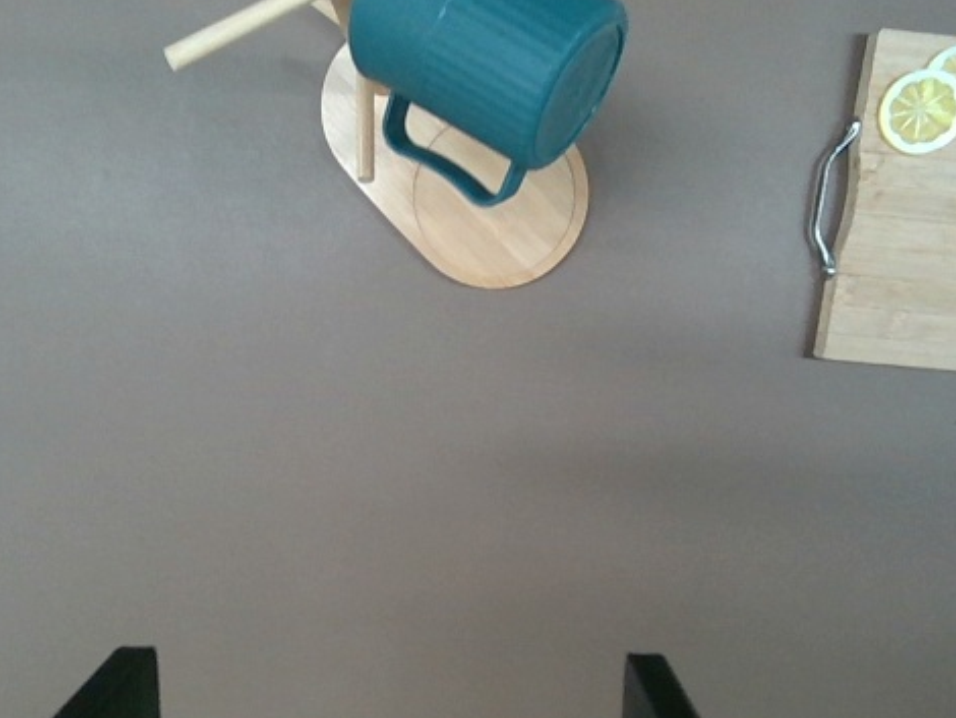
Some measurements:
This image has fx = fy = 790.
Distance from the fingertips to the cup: 25.9 centimetres.
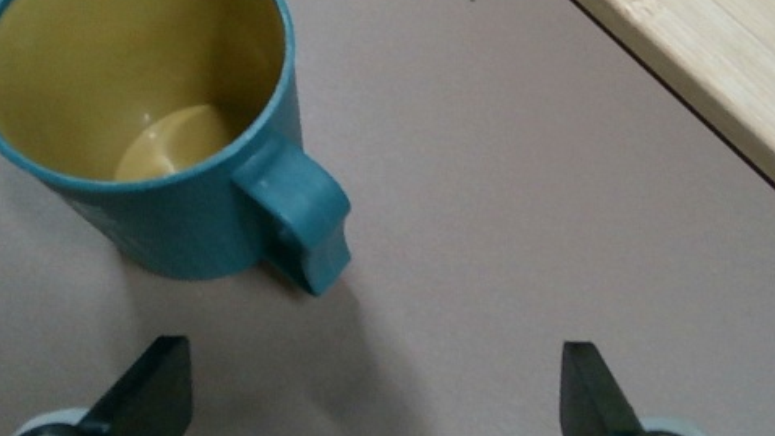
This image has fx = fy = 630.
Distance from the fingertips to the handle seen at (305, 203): 4.9 centimetres.
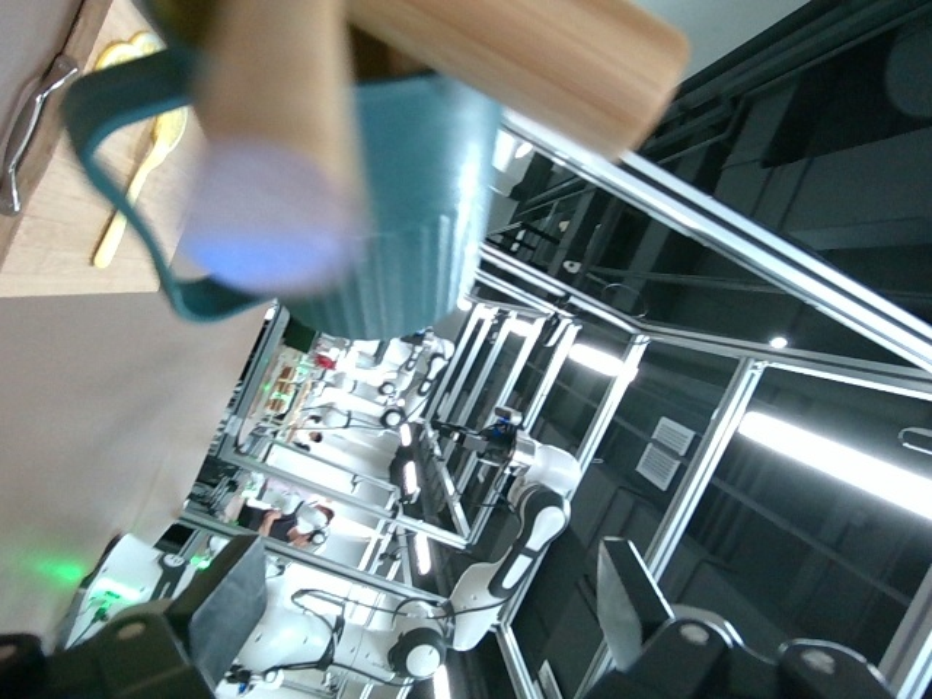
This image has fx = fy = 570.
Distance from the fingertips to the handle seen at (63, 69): 43.7 centimetres.
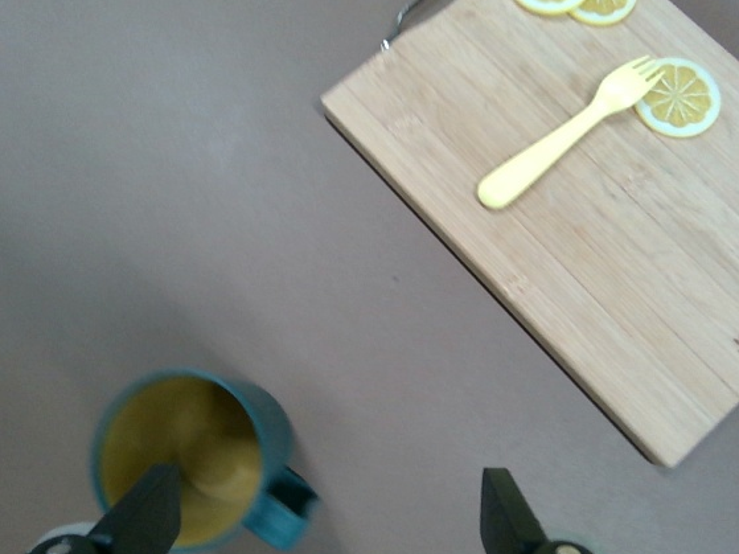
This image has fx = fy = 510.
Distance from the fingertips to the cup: 18.8 centimetres.
